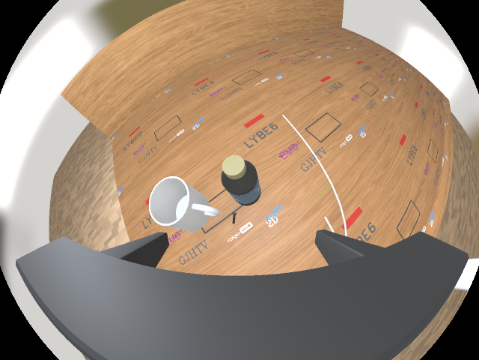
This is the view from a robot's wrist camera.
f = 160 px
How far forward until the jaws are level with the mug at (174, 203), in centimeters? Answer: 21.5 cm
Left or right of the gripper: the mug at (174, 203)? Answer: left
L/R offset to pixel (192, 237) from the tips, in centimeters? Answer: left by 9.7 cm
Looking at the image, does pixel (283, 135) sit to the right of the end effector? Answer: yes
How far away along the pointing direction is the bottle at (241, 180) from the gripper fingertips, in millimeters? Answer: 122 mm
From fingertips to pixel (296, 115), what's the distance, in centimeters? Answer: 35.9 cm
